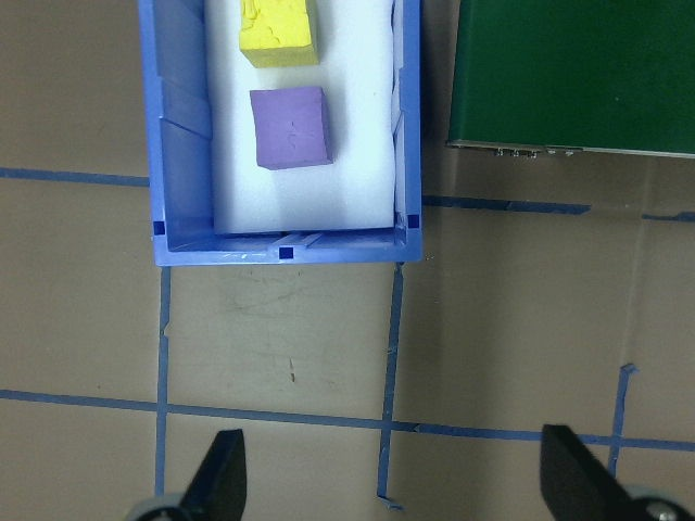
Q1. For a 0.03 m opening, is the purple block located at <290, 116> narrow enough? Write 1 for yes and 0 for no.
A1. 0

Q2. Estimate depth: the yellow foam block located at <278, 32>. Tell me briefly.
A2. The distance from the camera to the yellow foam block located at <278, 32> is 0.406 m.

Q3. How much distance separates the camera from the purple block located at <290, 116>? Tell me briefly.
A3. The camera sees the purple block located at <290, 116> at a depth of 0.417 m.

